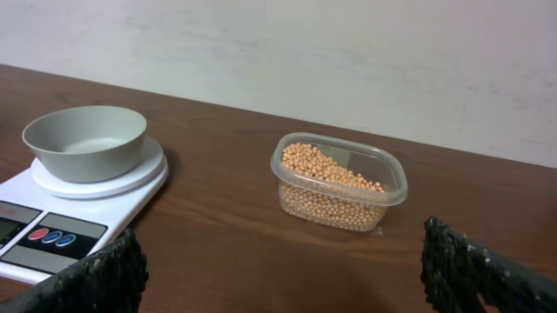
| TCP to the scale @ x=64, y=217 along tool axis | 0.156 meters |
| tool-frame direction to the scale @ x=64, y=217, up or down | Down |
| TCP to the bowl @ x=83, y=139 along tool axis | 0.262 meters |
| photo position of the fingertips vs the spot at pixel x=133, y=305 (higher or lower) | Higher |
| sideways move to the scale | 0.213 meters to the left |
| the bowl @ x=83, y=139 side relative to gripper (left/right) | Left |
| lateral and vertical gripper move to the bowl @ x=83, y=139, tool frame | 0.249 meters to the left; 0.060 meters down |
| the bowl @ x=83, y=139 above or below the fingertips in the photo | Above |
